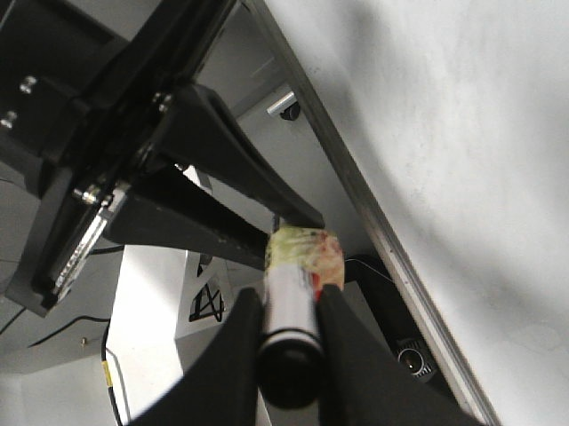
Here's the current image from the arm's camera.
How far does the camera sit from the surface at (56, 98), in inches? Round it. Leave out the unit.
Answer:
5
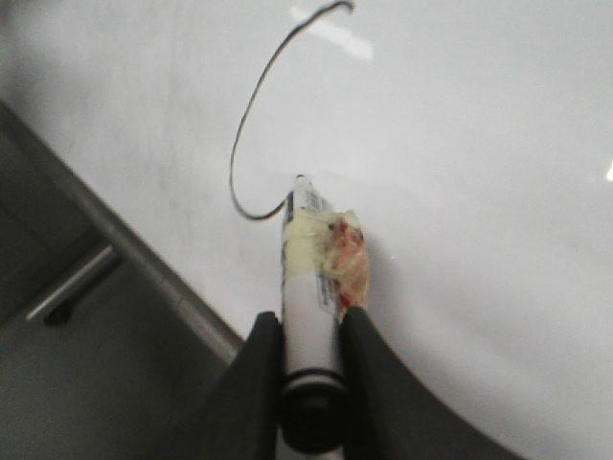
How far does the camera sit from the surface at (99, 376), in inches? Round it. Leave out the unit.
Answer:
47
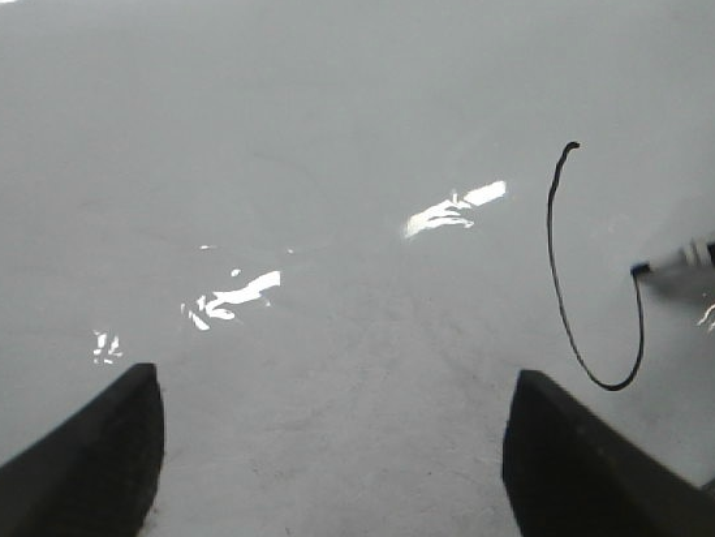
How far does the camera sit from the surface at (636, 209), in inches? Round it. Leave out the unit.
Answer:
11
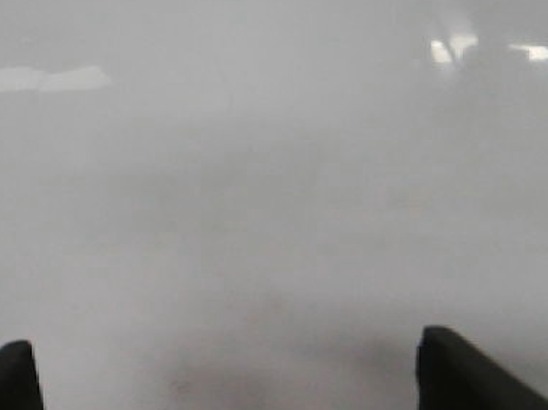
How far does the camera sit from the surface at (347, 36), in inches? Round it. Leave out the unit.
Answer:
7
